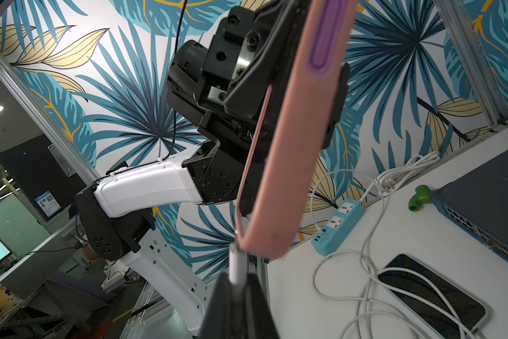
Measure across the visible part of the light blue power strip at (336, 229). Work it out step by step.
Real size: about 16.3 cm
Edges: (318, 252), (358, 202)
Size in pixels = sqrt((358 - 318)^2 + (252 - 202)^2) = 64 px
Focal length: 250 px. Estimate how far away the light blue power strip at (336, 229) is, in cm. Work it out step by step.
Distance = focal length * real size / size in pixels = 250 * 16.3 / 64 = 63.7 cm
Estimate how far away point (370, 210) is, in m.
0.633
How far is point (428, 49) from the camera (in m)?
0.617
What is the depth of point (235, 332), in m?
0.077
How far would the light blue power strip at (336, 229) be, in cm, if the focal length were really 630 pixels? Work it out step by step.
Distance = focal length * real size / size in pixels = 630 * 16.3 / 64 = 160.5 cm
